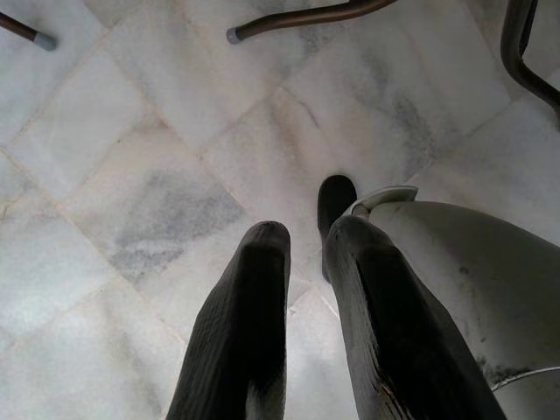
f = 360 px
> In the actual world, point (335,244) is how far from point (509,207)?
699 millimetres
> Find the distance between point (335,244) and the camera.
92 millimetres
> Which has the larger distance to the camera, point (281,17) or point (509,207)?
Point (509,207)
